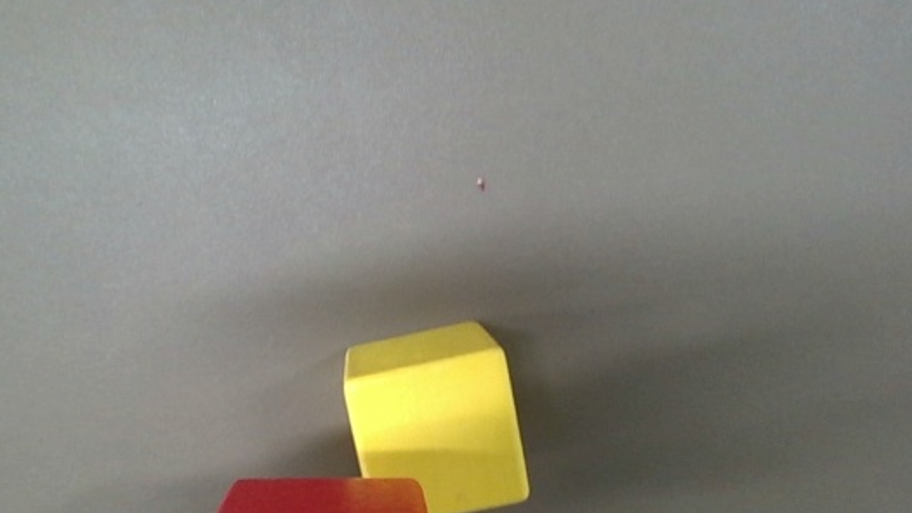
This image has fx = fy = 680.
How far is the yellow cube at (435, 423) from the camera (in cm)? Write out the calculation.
Actual size ≈ 4.9 cm
Edge pixels: (354, 440), (514, 408)
Size in pixels = √((514 − 354)² + (440 − 408)²) = 163 px
Depth = focal length × actual size ÷ size in pixels = 680 × 4.9 ÷ 163 = 20.4 cm
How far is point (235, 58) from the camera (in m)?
0.230
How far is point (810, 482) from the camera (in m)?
0.261
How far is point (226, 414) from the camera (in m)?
0.252
